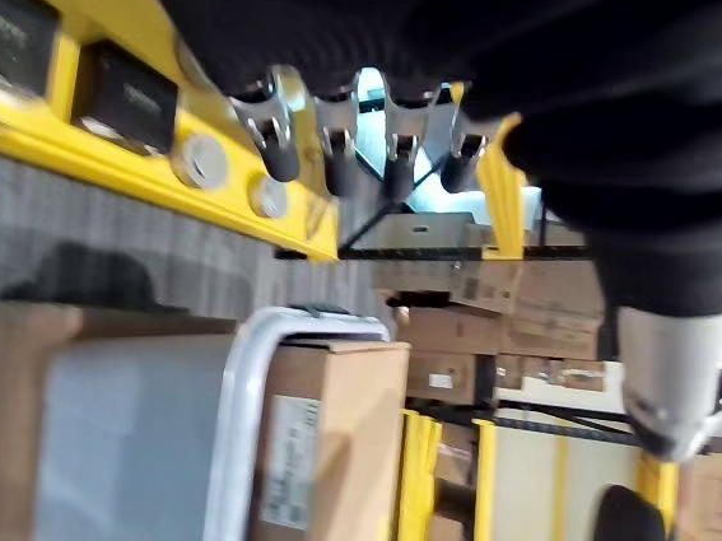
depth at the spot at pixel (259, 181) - 74.5 centimetres
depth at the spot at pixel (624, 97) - 6.3 centimetres
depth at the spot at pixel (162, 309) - 81.6 centimetres
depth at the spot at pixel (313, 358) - 38.2 centimetres
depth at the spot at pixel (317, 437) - 35.5 centimetres
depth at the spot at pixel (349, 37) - 7.4 centimetres
